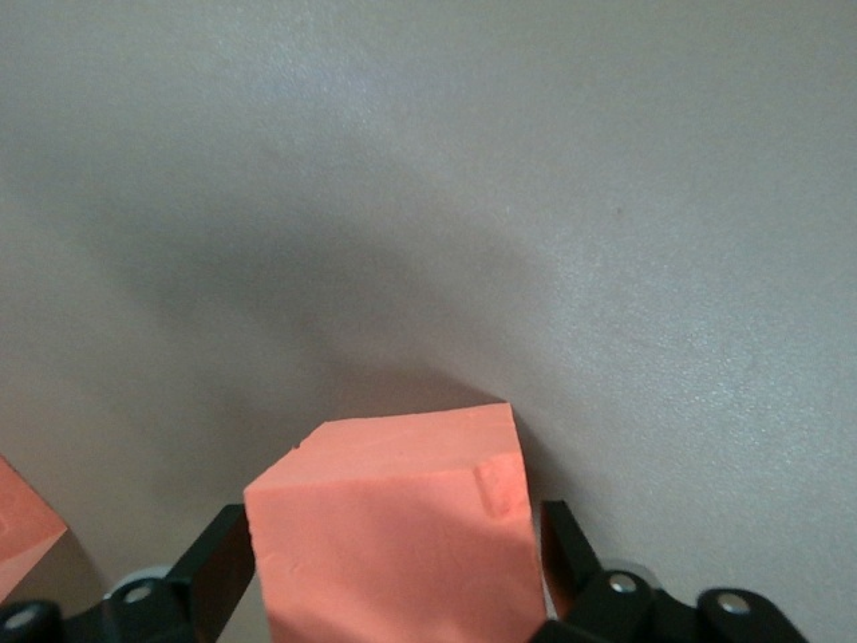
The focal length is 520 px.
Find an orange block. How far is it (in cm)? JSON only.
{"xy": [391, 525], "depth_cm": 11.0}
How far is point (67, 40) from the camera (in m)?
0.17
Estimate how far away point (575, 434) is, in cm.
16.2
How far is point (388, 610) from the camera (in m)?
0.11
